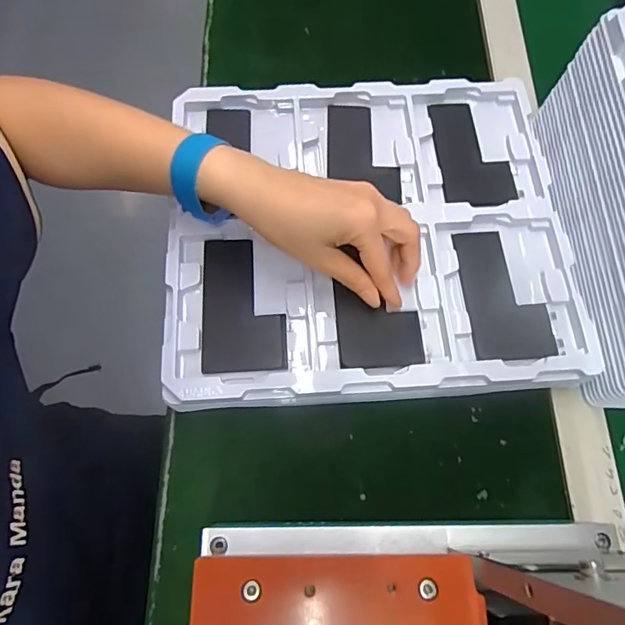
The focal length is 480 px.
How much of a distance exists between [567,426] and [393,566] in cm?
21.0

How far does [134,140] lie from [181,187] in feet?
0.140

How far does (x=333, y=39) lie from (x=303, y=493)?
0.513 meters

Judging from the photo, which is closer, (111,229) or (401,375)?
(401,375)

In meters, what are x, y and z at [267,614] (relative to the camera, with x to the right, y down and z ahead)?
(-0.021, 0.142, 0.226)

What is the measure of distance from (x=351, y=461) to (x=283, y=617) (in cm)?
14.4

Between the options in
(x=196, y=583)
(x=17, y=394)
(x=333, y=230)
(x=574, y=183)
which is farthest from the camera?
(x=574, y=183)

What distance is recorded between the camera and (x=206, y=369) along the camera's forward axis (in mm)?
348

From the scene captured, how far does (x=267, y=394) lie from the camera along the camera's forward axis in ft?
1.113

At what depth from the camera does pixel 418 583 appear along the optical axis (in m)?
0.231

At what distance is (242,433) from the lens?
1.199 ft

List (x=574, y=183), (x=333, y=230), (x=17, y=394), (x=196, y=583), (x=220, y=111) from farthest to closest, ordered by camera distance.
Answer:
(x=220, y=111) > (x=574, y=183) > (x=333, y=230) > (x=17, y=394) > (x=196, y=583)

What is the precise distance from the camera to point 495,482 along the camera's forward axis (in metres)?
0.355

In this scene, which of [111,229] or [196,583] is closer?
[196,583]

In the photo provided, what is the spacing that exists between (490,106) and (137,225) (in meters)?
0.395

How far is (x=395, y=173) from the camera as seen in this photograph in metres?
0.413

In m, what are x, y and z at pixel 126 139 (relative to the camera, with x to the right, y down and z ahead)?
(-0.127, -0.118, 0.327)

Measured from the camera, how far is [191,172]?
0.325 m

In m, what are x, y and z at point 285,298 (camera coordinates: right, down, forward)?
(-0.021, -0.011, 0.367)

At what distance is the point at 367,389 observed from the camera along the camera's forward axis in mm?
342

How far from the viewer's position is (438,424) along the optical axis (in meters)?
0.370

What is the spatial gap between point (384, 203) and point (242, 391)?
0.164m

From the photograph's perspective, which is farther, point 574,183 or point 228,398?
point 574,183
